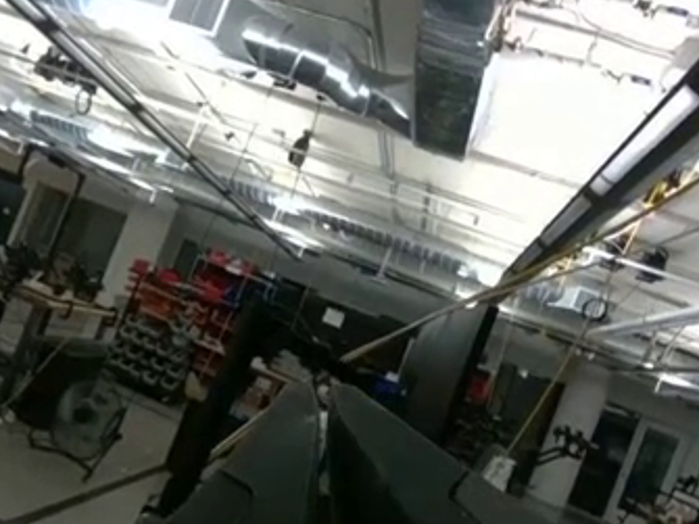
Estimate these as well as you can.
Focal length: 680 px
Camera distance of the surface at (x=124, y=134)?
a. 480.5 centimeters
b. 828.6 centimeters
a.
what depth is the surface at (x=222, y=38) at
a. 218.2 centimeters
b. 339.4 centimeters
b.
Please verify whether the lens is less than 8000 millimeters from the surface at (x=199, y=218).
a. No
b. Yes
b.
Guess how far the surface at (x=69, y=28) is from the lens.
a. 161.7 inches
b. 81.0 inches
a.
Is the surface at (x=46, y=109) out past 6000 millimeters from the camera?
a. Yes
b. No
b.
